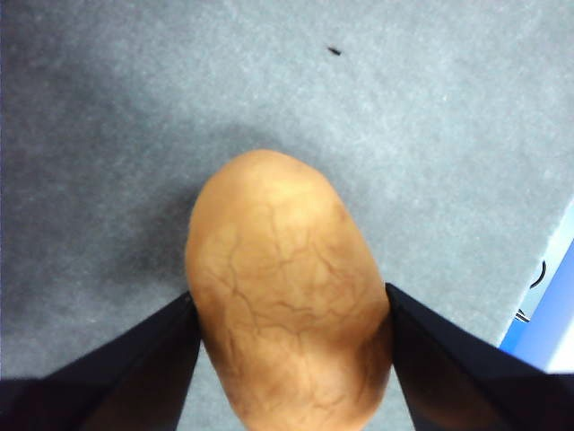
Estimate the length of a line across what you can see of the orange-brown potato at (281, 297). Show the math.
True size: about 5.1 cm
Endpoints: (200, 320), (378, 270)
Size in pixels = sqrt((378 - 200)^2 + (320 - 270)^2) = 185 px
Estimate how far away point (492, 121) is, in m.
0.17
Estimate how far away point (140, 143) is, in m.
0.15
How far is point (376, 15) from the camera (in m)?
0.16
